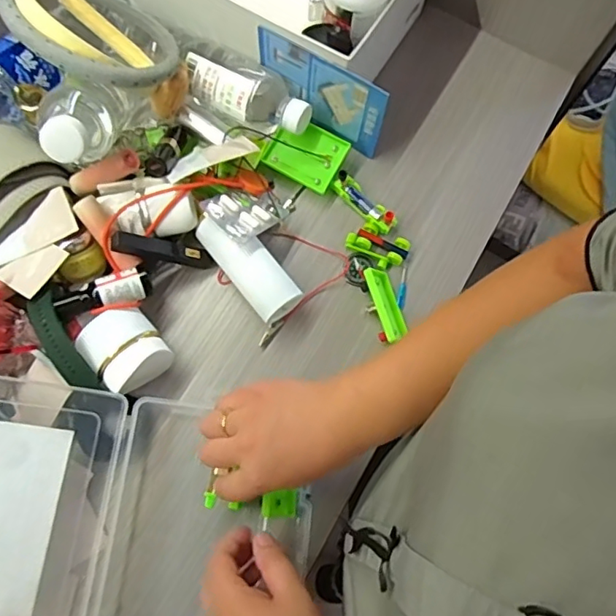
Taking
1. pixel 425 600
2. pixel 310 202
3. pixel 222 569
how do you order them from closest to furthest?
1. pixel 425 600
2. pixel 222 569
3. pixel 310 202

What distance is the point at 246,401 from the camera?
41.8 cm

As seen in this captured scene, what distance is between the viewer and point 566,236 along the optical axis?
0.357m

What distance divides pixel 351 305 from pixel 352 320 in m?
0.015

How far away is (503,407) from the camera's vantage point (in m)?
0.235

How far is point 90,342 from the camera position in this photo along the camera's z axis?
0.466 meters

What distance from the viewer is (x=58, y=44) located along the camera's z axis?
0.447 meters

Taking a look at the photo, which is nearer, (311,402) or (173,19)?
(311,402)

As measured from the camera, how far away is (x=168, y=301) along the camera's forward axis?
55.4 centimetres

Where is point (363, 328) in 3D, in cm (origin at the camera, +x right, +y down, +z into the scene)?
(5.5, 2.0, 54.5)

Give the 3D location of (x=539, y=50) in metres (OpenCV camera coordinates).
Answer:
(0.261, -0.289, 0.625)

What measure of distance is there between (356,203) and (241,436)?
0.910ft

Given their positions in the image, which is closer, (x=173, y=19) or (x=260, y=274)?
(x=260, y=274)

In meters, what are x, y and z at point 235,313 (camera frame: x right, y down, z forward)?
(-0.070, 0.005, 0.539)

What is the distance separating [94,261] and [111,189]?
69 mm

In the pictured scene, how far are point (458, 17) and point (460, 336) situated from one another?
0.467m

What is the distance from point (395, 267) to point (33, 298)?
0.332 m

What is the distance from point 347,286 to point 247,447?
0.207 metres

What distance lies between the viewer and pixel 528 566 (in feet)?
0.687

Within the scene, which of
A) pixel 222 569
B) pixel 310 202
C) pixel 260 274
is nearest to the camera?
pixel 222 569

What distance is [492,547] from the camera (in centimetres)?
22.2

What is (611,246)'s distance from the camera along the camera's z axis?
32.6 cm
